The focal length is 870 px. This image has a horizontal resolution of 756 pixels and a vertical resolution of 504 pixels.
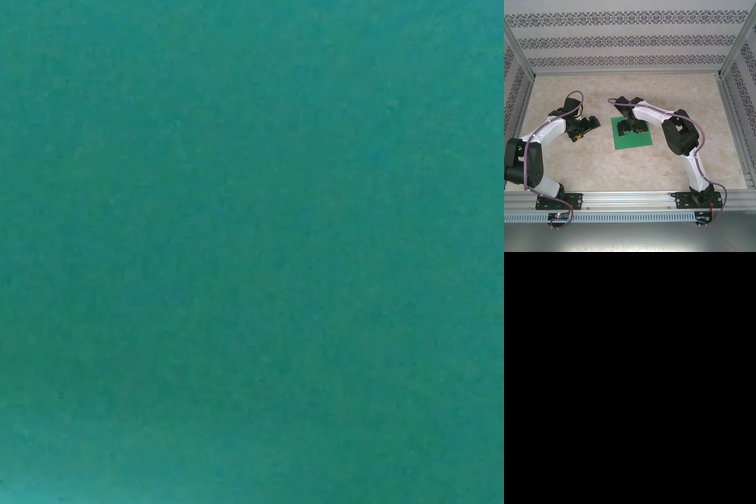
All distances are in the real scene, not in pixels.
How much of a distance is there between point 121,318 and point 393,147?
0.027m

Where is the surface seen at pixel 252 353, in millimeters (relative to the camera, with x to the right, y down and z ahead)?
(0, 9, 77)

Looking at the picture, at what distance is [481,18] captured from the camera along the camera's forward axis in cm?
7.2

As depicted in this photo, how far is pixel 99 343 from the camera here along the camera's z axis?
0.076m

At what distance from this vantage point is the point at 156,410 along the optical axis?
7.8cm

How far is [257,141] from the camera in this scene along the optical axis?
0.073 m

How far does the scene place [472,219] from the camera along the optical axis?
2.98 inches

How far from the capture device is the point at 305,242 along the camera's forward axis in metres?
0.075

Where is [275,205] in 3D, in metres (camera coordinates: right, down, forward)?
(0.002, -0.004, 0.074)

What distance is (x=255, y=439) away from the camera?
0.261 ft

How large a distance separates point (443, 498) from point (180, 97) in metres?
0.045

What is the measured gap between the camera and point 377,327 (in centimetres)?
7.8

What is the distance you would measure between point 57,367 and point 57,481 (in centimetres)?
1.2

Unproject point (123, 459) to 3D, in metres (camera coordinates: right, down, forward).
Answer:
(-0.012, 0.020, 0.079)

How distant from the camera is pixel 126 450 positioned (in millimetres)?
79

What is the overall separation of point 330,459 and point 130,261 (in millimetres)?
27
